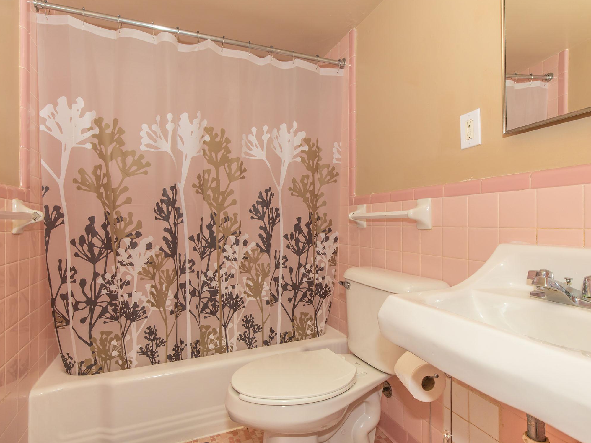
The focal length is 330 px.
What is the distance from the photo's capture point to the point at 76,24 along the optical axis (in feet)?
4.35

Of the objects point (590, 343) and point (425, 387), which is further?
point (425, 387)

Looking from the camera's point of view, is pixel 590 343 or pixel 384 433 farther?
pixel 384 433

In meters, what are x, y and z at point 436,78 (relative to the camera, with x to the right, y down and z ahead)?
(0.53, -0.54, 1.24)

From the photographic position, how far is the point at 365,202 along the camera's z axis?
5.34 feet

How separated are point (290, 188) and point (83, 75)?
39.1 inches

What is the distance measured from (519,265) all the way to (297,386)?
77 cm

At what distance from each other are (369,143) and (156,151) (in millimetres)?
1005

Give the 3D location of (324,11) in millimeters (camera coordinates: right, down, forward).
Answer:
(139, -1010, 1578)

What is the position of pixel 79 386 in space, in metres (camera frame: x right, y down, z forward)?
(-0.87, 0.66, 1.28)

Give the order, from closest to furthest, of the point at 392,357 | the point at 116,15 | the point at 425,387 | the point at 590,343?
the point at 590,343
the point at 425,387
the point at 392,357
the point at 116,15

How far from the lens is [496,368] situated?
482 millimetres

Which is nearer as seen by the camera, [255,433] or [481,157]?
[481,157]

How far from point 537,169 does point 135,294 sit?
1526 mm

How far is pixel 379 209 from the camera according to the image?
1.53 metres

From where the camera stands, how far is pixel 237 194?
1.54m

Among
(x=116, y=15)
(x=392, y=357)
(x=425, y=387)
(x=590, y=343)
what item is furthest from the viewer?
(x=116, y=15)

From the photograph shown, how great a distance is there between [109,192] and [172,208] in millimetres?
252

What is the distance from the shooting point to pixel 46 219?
1276 mm

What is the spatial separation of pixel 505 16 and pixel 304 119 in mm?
935

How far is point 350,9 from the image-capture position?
158 centimetres

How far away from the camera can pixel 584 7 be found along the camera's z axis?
842 mm

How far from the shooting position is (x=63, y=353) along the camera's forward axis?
4.37 feet
